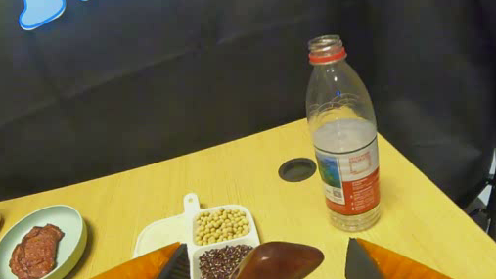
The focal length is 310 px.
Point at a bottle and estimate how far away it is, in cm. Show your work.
Location: (338, 112)
Edges: (312, 137), (375, 128)
Apparent span = √((375 - 312)² + (137 - 128)²) = 64 px
Physical span ≈ 5.3 cm
Distance = focal length × physical span / apparent span = 310 × 5.3 / 64 = 25.7 cm
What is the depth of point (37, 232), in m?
0.361
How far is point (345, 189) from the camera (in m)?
0.259
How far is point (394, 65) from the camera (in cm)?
54.6
